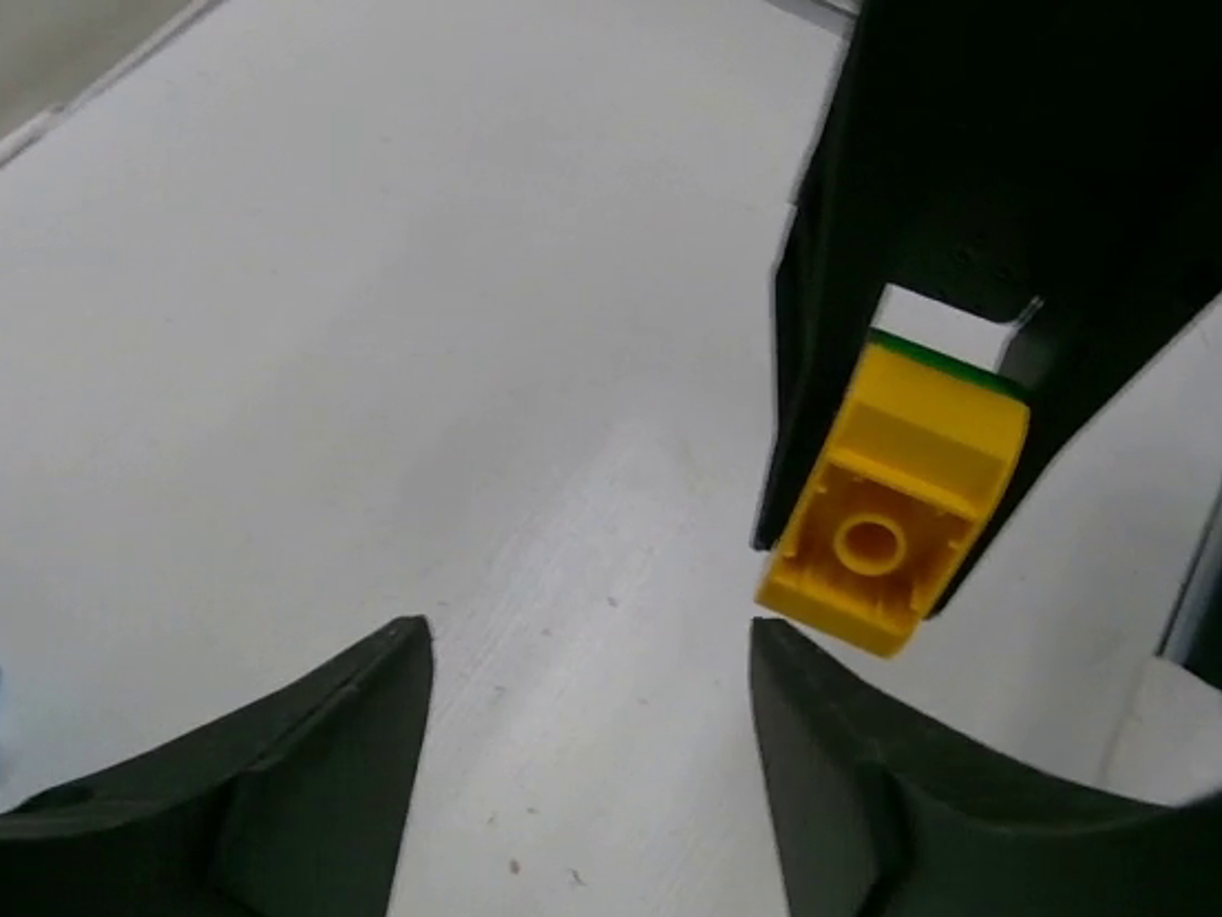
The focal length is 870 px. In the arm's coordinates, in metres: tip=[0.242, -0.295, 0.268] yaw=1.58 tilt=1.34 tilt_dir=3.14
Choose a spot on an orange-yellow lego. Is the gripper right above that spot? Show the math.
Orange-yellow lego: at (904, 487)
Going straight down, the gripper lands at: (584, 835)
Error right in the picture ≈ 0.058 m
Error up in the picture ≈ 0.027 m
Picture right, in the arm's axes = (cos(yaw), sin(yaw)) = (cos(1.58), sin(1.58)) = (-0.009, 1.000)
Picture up, in the arm's axes = (-sin(yaw), cos(yaw)) = (-1.000, -0.009)
Move = error right · picture right + error up · picture up = 0.058 · (-0.009, 1.000) + 0.027 · (-1.000, -0.009) = (-0.028, 0.058) m
Goal = tip + move = (0.242, -0.295) + (-0.028, 0.058) = (0.214, -0.237) m
Length of the move = √((-0.028)² + 0.058²) = 0.064 m
Lined up (within 0.02 m)? 0.064 ≥ 0.02, so no
